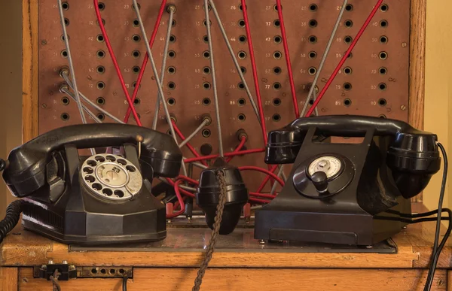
- the telephone base located at (x=328, y=225) camera depth (centimetres): 127
- the telephone base located at (x=328, y=225) long side (centimetres): 19
- depth at the black rotary telephone located at (x=346, y=179) (centimetres): 132
- d(the telephone base located at (x=328, y=225), the black rotary telephone located at (x=346, y=179)) (centimetres): 8
